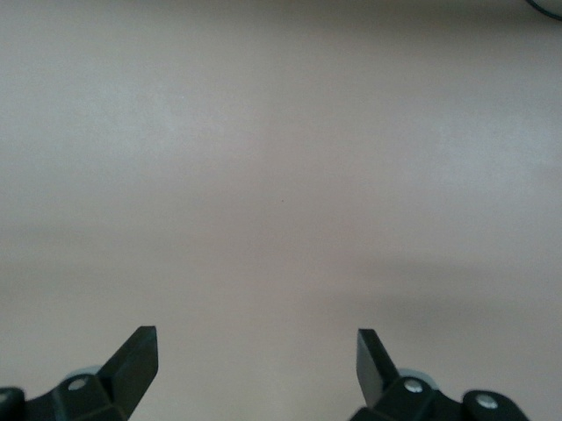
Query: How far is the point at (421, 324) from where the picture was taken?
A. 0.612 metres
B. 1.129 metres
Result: A. 0.612 metres
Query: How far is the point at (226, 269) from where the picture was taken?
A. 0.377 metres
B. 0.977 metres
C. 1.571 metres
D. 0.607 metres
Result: D. 0.607 metres
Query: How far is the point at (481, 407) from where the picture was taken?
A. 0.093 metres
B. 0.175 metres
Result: A. 0.093 metres
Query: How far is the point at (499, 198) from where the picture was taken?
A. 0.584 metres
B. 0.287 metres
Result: A. 0.584 metres
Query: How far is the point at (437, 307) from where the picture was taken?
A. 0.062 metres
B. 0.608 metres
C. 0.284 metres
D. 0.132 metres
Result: B. 0.608 metres
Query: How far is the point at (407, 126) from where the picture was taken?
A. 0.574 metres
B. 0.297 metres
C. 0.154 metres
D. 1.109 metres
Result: A. 0.574 metres
